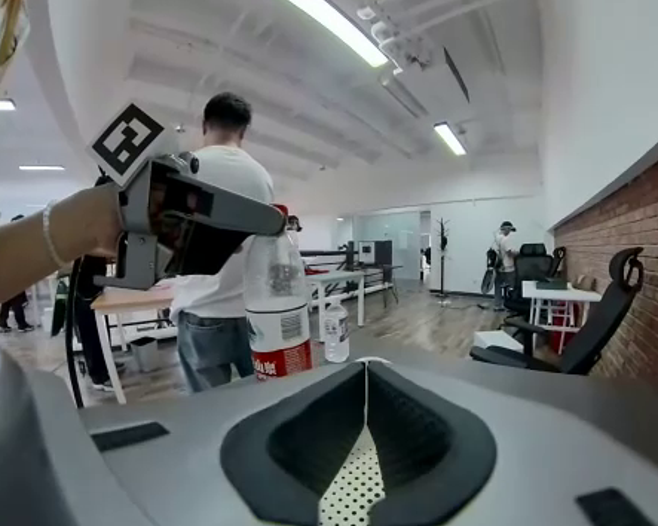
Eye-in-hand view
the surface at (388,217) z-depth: 5.25 metres
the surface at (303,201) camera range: 5.73 metres
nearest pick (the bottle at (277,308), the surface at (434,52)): the bottle at (277,308)
